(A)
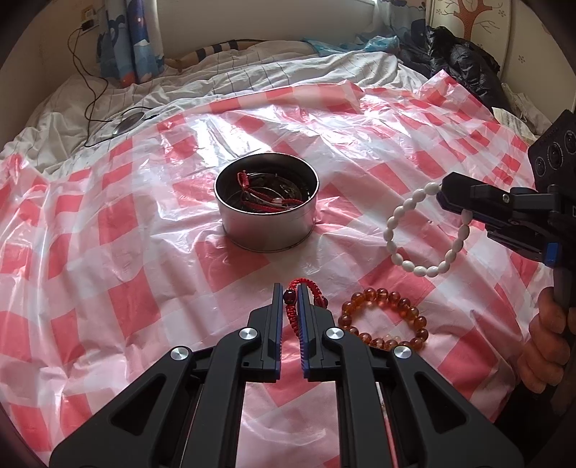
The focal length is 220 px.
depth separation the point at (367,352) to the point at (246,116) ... 28.6 cm
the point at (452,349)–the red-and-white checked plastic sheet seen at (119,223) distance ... 36.1 cm
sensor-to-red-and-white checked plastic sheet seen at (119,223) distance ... 20.6 cm
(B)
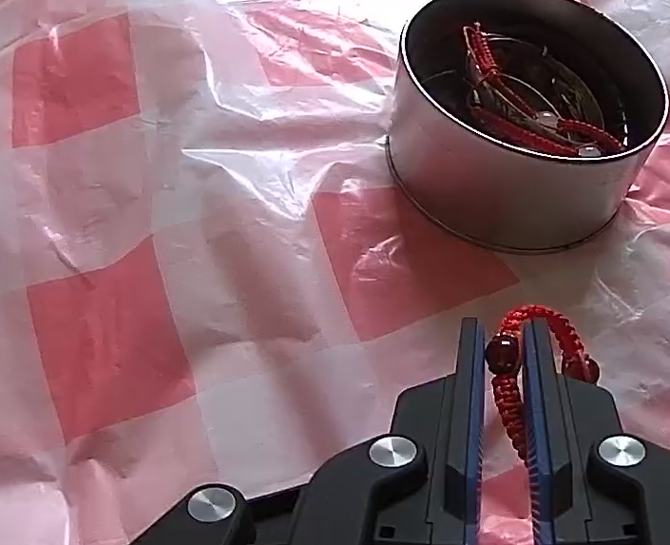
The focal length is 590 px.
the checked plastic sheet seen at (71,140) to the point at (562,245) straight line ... 18.9 cm
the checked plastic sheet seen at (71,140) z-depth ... 20.9 cm
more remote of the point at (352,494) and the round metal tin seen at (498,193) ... The round metal tin seen at (498,193)
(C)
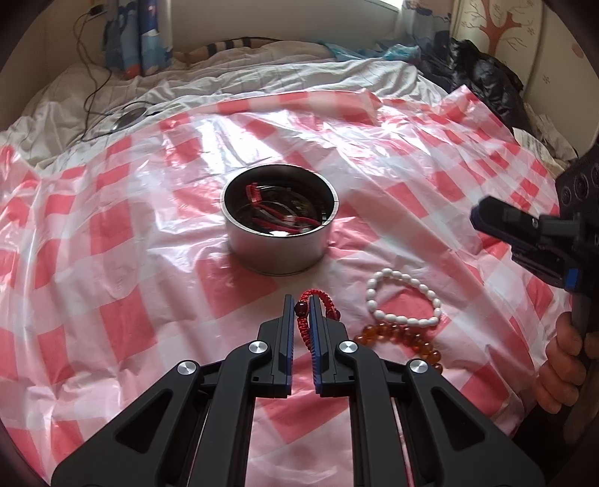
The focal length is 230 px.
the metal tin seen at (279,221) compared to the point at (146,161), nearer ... The metal tin seen at (279,221)
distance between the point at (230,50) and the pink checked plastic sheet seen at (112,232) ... 82.0 cm
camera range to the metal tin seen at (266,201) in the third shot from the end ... 21.6 cm
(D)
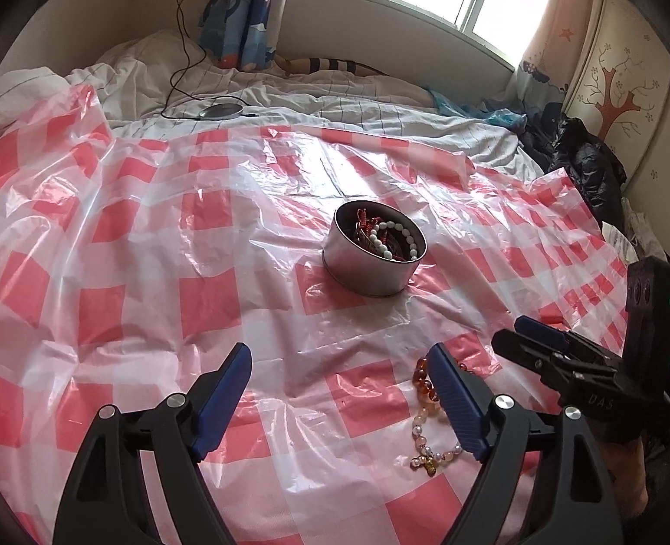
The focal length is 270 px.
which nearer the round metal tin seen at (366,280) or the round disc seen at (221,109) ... The round metal tin
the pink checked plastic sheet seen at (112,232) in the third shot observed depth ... 18.4 cm
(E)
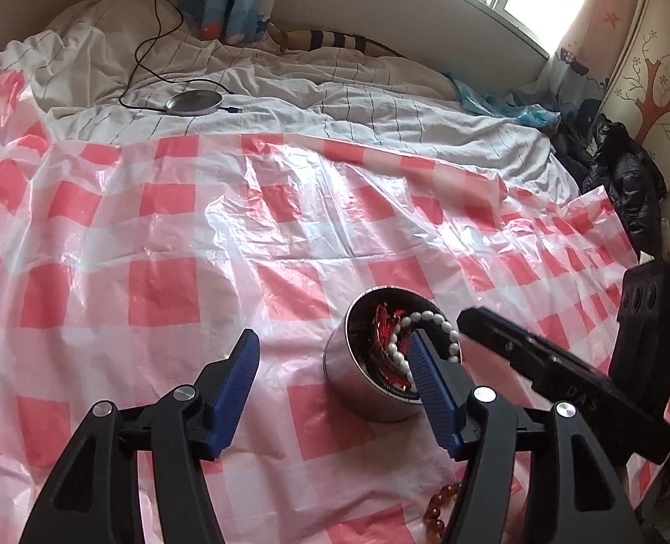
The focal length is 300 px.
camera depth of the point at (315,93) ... 54.9 cm
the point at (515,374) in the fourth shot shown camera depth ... 20.9 cm
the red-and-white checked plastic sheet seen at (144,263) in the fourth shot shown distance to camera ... 20.2 cm
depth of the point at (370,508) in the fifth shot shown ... 15.8 cm
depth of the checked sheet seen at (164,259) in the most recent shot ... 21.2 cm
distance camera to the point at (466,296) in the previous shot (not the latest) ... 27.3 cm
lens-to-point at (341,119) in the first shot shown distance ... 37.9 cm
